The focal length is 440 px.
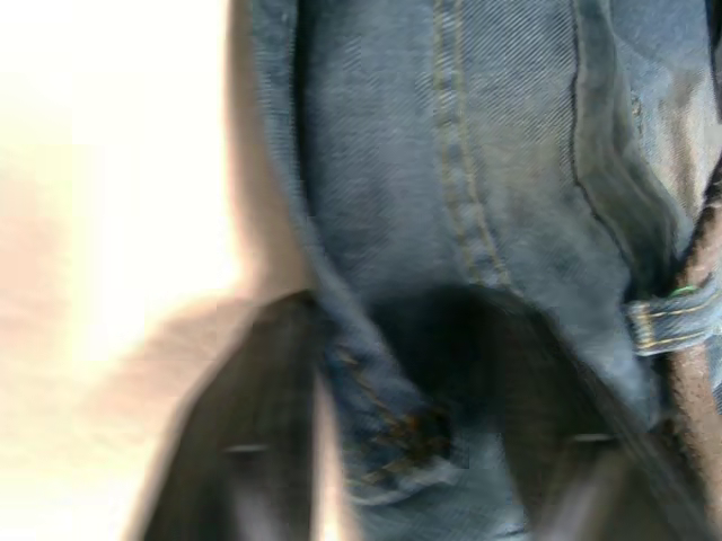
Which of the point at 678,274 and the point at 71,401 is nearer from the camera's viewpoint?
the point at 71,401

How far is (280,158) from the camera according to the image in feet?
0.304

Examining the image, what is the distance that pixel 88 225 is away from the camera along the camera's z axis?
0.079 meters

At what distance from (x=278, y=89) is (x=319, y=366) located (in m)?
0.055

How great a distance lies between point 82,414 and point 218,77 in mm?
69

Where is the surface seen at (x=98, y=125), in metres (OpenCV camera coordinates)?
(-0.048, -0.025, 0.080)

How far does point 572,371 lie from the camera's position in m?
0.069

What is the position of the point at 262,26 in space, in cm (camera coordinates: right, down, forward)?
(-2.0, -4.8, 8.8)

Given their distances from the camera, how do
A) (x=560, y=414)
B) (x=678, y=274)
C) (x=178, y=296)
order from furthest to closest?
(x=678, y=274) → (x=178, y=296) → (x=560, y=414)

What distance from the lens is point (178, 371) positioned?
0.278ft

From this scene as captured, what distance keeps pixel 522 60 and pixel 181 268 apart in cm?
10.2

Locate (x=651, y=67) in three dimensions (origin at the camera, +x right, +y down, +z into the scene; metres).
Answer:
(0.100, -0.068, 0.150)

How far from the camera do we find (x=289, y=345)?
0.074 metres

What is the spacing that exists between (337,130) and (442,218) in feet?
0.105

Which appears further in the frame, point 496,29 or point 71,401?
point 496,29

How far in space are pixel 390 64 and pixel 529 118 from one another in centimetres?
4.5

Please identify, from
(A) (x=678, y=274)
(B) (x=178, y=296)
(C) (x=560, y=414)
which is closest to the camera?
(C) (x=560, y=414)

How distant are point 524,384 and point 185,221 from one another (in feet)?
0.224

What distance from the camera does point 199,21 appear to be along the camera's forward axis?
8.9cm

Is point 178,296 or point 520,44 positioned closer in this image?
point 178,296

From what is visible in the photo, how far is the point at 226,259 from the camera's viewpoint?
9.0 cm

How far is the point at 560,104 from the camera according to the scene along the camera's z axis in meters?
0.124

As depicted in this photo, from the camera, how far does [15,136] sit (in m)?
0.074
